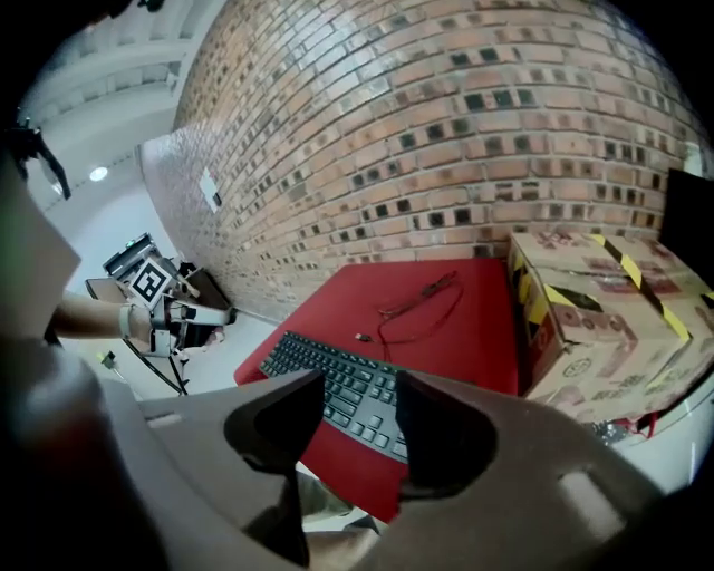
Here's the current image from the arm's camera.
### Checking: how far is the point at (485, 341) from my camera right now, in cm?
24.6 cm

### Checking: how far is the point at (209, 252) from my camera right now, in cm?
175.1 cm

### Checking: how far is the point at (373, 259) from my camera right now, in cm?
67.8 cm

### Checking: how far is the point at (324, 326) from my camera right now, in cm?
44.2 cm

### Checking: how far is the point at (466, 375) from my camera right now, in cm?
21.6 cm

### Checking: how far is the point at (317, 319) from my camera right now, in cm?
47.9 cm

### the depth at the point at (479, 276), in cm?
38.9 cm

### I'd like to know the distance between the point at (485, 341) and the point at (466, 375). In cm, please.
7.5 cm

